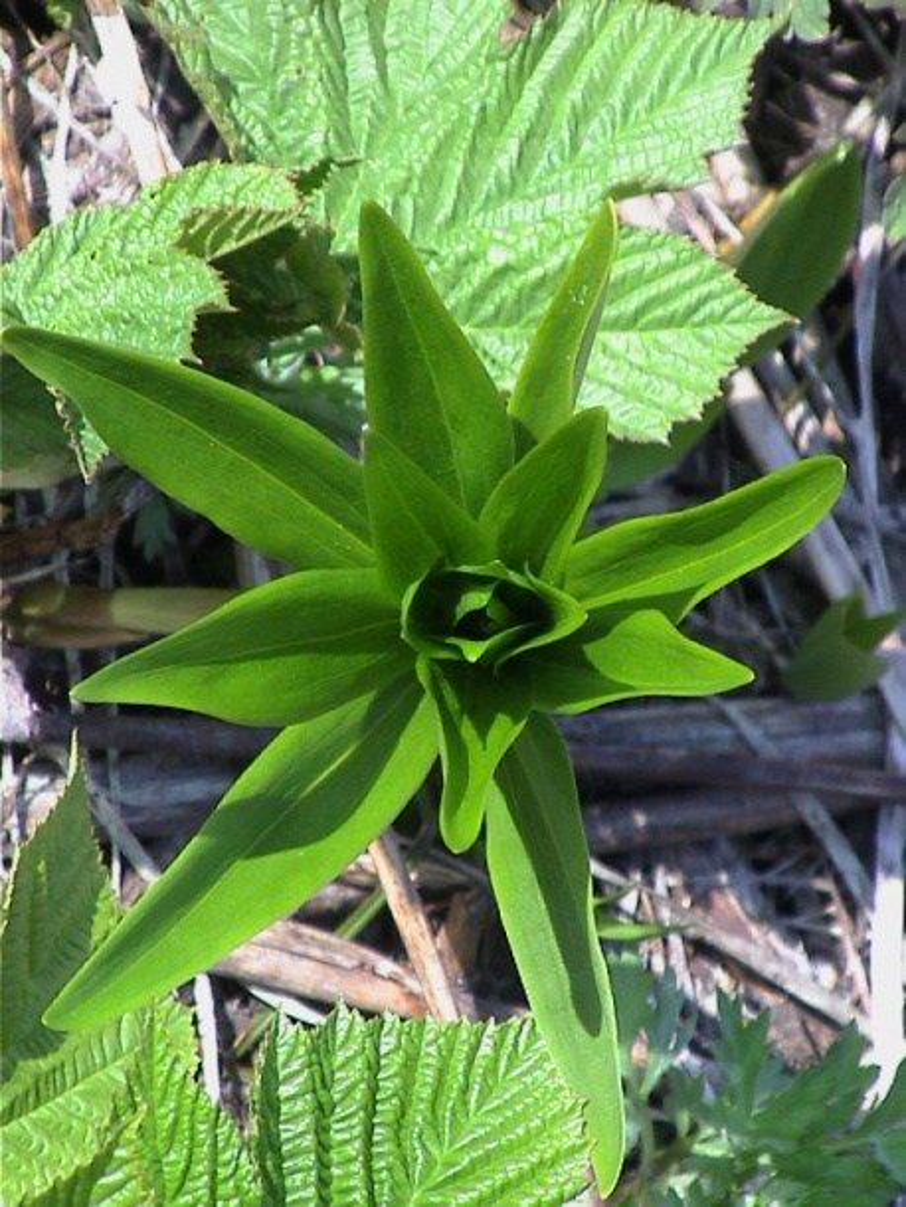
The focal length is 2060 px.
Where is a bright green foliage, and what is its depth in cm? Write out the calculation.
Location: (414, 1114)
Edge pixels: (256, 1107), (580, 1126)
Apparent size = √((580 − 256)² + (1126 − 1107)²) = 325 px
Actual size ≈ 5.5 cm
Depth = focal length × actual size / apparent size = 2060 × 5.5 / 325 = 34.9 cm
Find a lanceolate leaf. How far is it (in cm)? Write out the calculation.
Location: (558, 928)
Edge pixels: (523, 731), (610, 1186)
Apparent size = √((610 − 523)² + (1186 − 731)²) = 463 px
Actual size ≈ 8.1 cm
Depth = focal length × actual size / apparent size = 2060 × 8.1 / 463 = 36.0 cm
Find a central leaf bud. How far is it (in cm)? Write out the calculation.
Location: (485, 614)
Edge pixels: (402, 616), (584, 612)
Apparent size = √((584 − 402)² + (616 − 612)²) = 182 px
Actual size ≈ 3.2 cm
Depth = focal length × actual size / apparent size = 2060 × 3.2 / 182 = 36.2 cm
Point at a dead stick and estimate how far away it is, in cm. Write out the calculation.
Location: (414, 927)
Edge pixels: (380, 837), (450, 1021)
Apparent size = √((450 − 380)² + (1021 − 837)²) = 197 px
Actual size ≈ 4.1 cm
Depth = focal length × actual size / apparent size = 2060 × 4.1 / 197 = 42.9 cm
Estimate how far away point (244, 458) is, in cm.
35.4
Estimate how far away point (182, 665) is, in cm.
34.0
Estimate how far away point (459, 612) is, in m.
0.353
